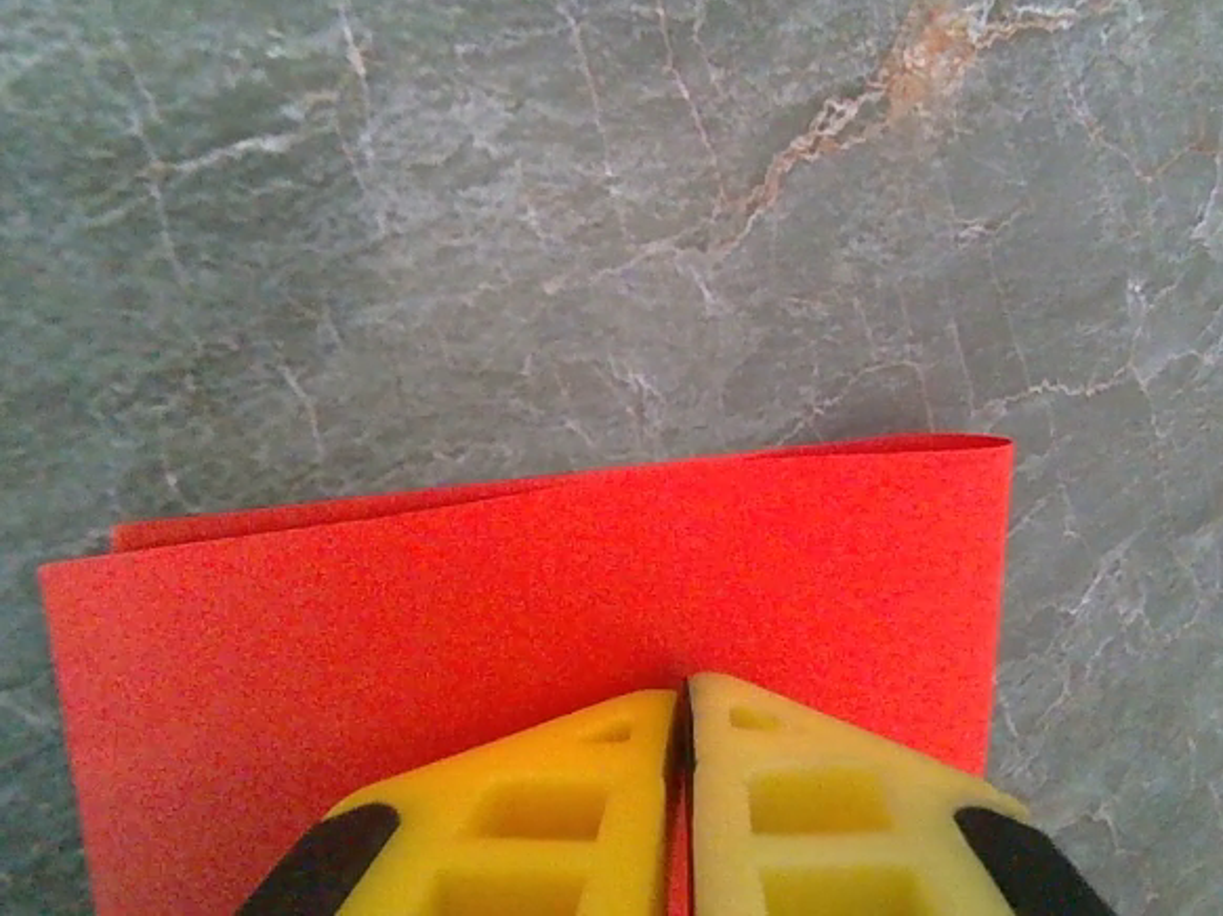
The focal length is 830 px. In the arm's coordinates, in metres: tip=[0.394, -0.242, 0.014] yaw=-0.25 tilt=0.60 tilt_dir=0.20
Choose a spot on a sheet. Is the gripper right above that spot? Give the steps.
Sheet: at (526, 580)
Spot straight below the gripper: (672, 719)
Offset right in the image ≈ -0.017 m
Offset up in the image ≈ 0.022 m
Image right, in the arm's axes = (cos(yaw), sin(yaw)) = (cos(-0.25), sin(-0.25)) = (0.969, -0.247)
Image up, in the arm's axes = (-sin(yaw), cos(yaw)) = (0.247, 0.969)
Move = offset right * image right + offset up * image up = -0.017 * (0.969, -0.247) + 0.022 * (0.247, 0.969) = (-0.011, 0.026) m
Goal = tip + move = (0.394, -0.242) + (-0.011, 0.026) = (0.383, -0.216) m
Distance to move = sqrt((-0.011)^2 + 0.026^2) = 0.028 m
Lined up (within 0.02 m)? 0.028 >= 0.02, so no
